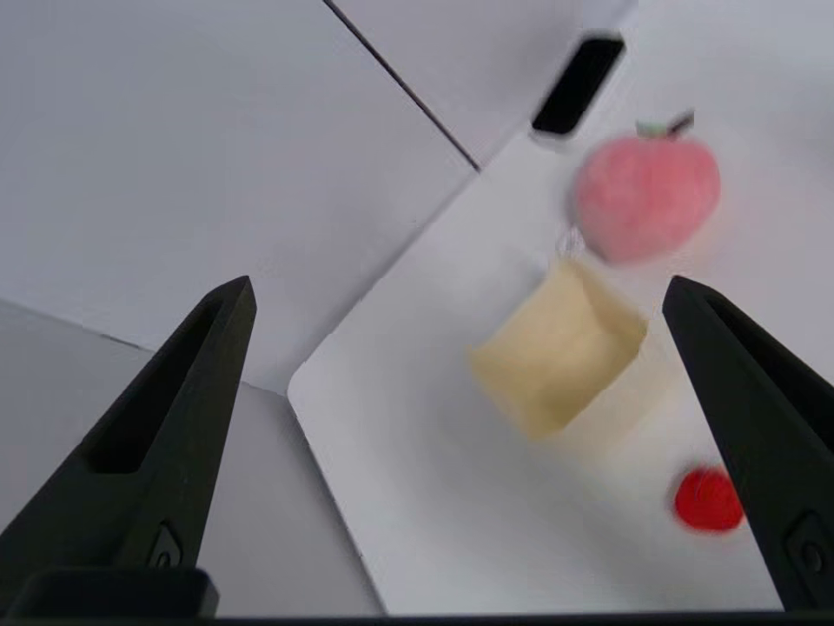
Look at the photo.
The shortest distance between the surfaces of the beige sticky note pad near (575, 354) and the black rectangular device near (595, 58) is 0.22 meters.
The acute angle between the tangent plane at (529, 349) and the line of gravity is 13 degrees.
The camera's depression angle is 47 degrees.
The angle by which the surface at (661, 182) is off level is 27 degrees.
